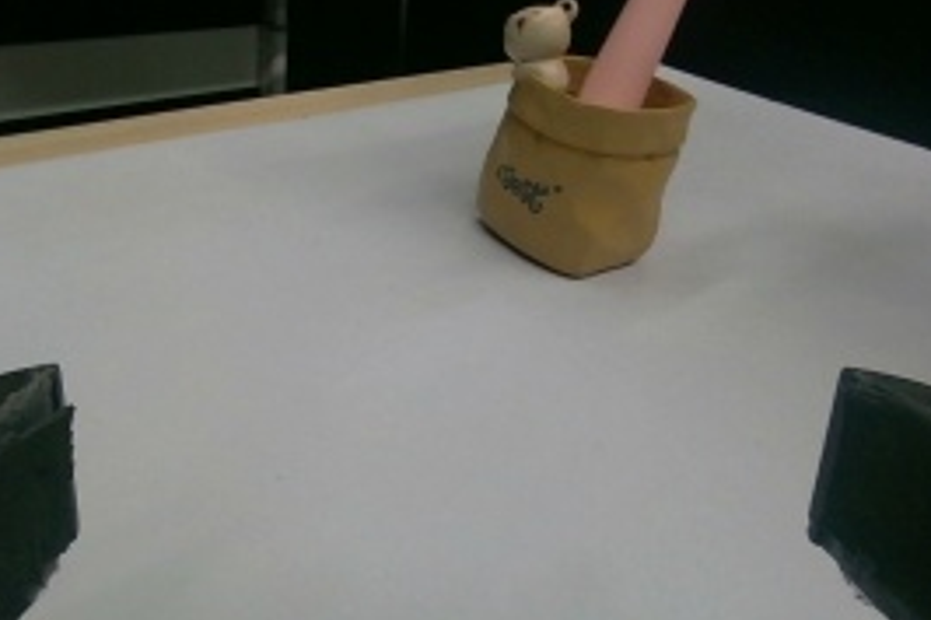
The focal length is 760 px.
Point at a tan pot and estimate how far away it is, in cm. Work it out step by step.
Pixel: (579, 166)
Endpoints: (494, 143), (659, 191)
Size in the image = sqrt((659 - 494)^2 + (191 - 143)^2) = 172 px
Actual size: about 7.4 cm
Depth = focal length * actual size / size in the image = 760 * 7.4 / 172 = 32.7 cm
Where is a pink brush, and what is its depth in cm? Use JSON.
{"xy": [628, 57], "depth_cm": 31.3}
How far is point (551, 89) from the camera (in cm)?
31.1
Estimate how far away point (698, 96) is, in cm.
61.8
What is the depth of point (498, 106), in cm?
53.7
